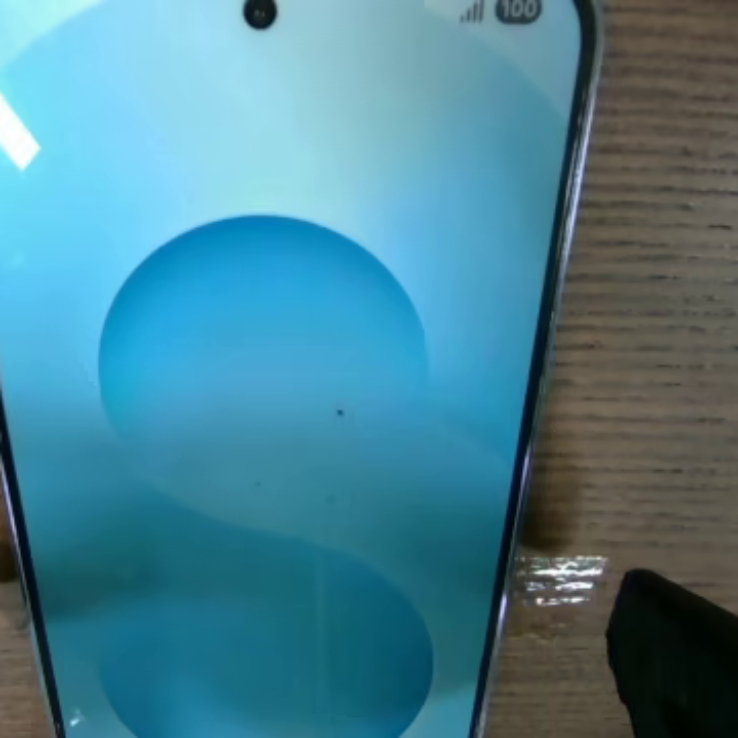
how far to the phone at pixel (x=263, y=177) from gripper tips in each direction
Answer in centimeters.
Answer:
0.3 centimetres left, 5.9 centimetres up, 0.6 centimetres forward
